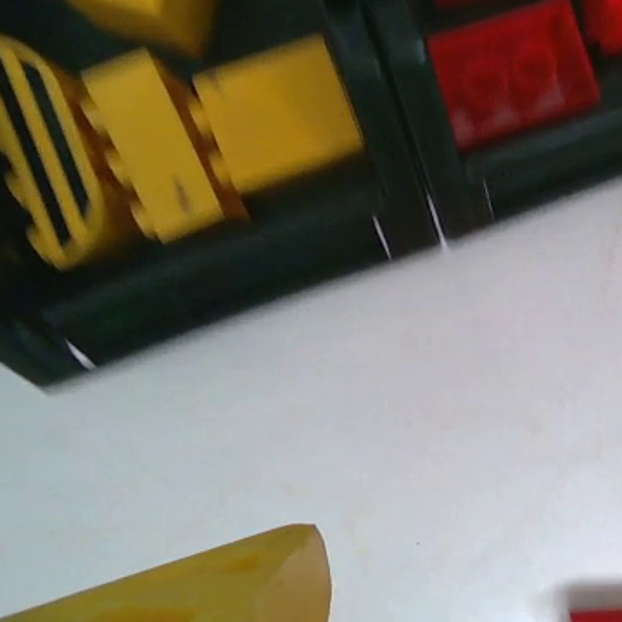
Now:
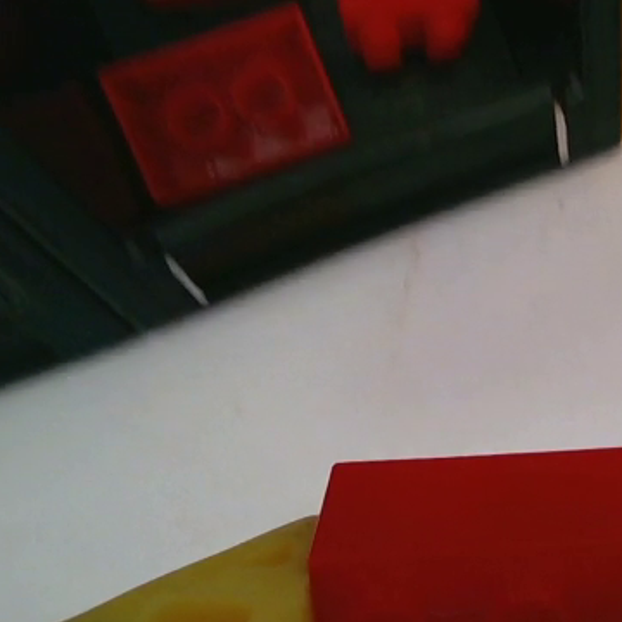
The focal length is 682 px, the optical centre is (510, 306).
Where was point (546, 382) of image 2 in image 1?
out of view
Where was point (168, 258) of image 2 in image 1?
[483, 179]
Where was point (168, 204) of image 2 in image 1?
[468, 144]
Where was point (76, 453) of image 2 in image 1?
[351, 354]
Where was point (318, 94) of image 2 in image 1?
[577, 66]
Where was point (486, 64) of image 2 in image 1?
out of view
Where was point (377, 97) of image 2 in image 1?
[603, 76]
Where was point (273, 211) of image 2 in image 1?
[561, 147]
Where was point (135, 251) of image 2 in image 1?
[469, 170]
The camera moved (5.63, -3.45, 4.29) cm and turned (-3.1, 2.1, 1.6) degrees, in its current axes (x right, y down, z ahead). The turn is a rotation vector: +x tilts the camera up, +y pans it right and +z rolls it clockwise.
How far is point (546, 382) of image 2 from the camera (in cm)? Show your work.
Same point in image 1: out of view, so can't triangulate
Depth by eye ≈ 19.8 cm
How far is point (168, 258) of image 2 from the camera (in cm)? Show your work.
Same point in image 1: (483, 179)
Lens distortion: small
Without the rotation = (483, 179) rotated by (3.1, -2.1, -1.6) degrees = (453, 141)
Parallax in x = 453 - 168 = 285 px
Pixels from centre = 453 - 510 = -57 px
Depth = (focal length · move right - pixels from centre · move ahead) / parallax = (682 · 5.63 - (-57) · 4.29) / 285 = (3839.66 - (-244.53)) / 285 = 4084.19 / 285 = 14.3 cm
